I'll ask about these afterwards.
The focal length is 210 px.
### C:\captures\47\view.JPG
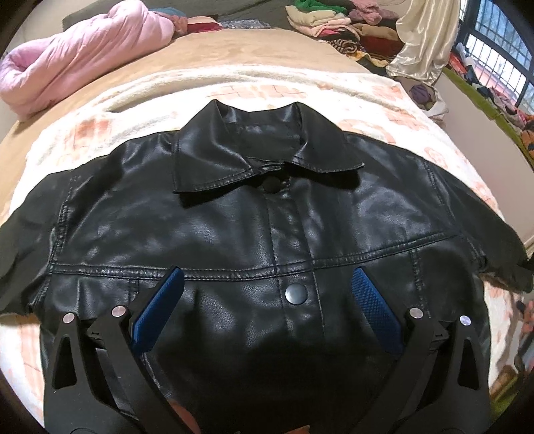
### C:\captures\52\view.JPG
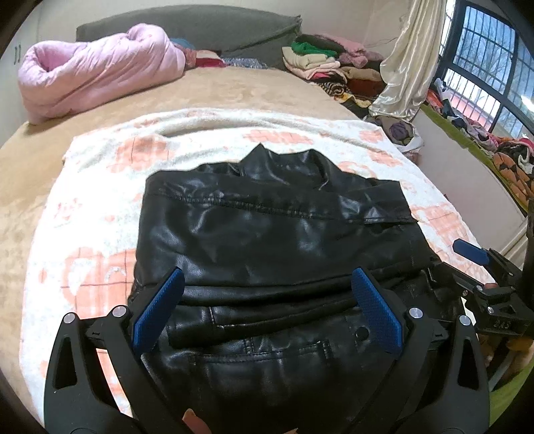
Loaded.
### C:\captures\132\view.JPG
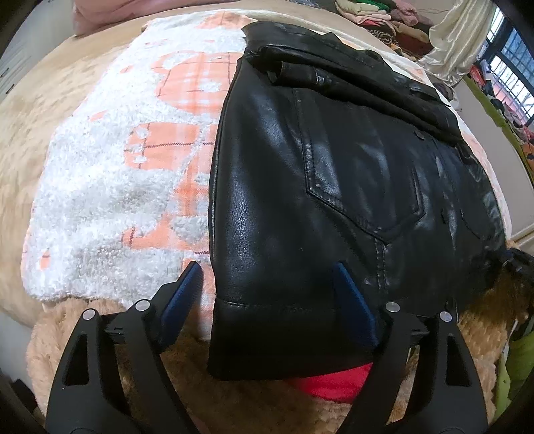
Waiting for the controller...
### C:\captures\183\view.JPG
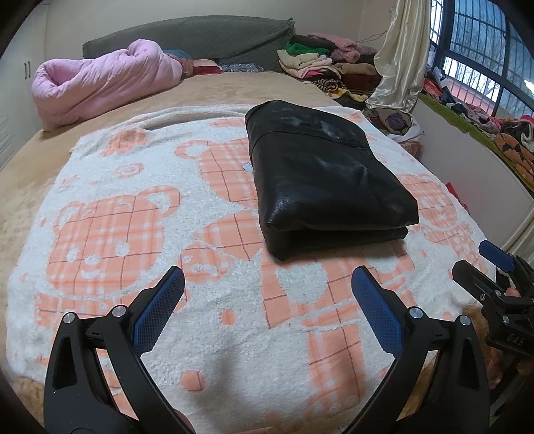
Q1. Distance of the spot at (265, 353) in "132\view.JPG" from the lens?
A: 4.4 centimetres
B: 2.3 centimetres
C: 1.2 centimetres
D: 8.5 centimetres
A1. D

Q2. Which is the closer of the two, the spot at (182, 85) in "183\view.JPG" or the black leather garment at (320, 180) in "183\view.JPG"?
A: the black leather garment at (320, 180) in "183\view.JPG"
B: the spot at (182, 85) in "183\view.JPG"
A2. A

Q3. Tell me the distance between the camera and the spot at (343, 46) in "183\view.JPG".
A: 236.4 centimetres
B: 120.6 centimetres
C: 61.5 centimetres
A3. B

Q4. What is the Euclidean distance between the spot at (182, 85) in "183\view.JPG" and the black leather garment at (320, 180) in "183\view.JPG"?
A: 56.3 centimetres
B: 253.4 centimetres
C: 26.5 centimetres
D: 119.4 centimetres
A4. D

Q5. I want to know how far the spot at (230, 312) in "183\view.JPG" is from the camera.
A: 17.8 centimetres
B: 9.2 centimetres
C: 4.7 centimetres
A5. A

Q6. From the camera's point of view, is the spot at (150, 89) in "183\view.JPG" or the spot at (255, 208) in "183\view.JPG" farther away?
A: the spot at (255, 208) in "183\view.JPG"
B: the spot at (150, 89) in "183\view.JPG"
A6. B

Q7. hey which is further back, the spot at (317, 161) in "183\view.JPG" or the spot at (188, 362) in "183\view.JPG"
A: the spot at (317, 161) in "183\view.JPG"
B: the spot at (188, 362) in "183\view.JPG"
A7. A

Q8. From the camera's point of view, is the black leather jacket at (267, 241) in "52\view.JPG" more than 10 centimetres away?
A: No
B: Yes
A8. B

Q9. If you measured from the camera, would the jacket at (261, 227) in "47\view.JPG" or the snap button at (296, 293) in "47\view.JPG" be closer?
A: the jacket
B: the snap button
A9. B

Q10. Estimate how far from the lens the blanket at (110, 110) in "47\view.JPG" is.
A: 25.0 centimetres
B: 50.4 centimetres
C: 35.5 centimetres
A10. A

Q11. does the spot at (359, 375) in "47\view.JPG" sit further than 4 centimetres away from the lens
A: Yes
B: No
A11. A

